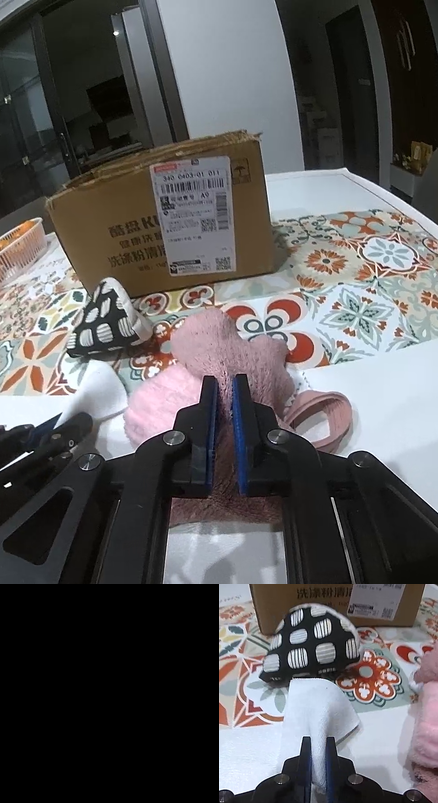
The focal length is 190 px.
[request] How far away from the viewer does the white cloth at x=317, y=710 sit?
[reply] 128 mm
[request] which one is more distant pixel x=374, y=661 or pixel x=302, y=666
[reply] Pixel x=374, y=661
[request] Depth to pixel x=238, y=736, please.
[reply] 144 mm
